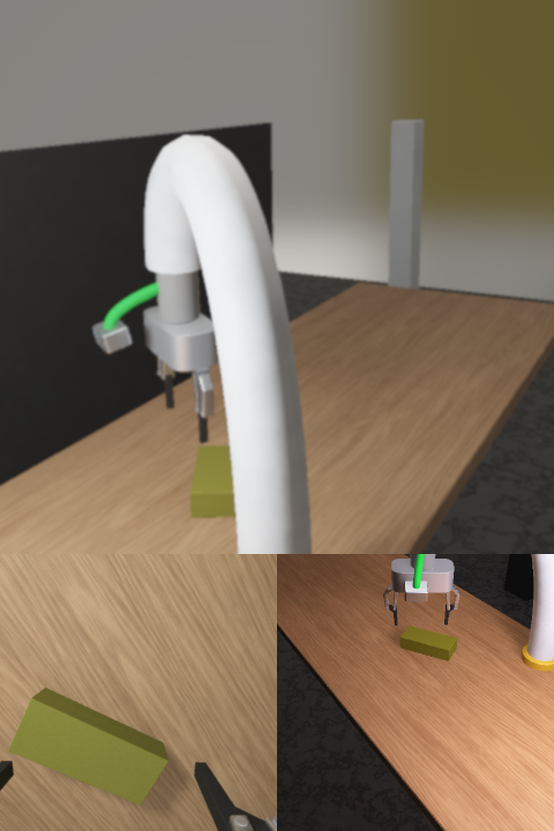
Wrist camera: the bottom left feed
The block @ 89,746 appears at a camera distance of 7.3 inches.
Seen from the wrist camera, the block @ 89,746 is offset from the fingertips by 0.8 inches left.
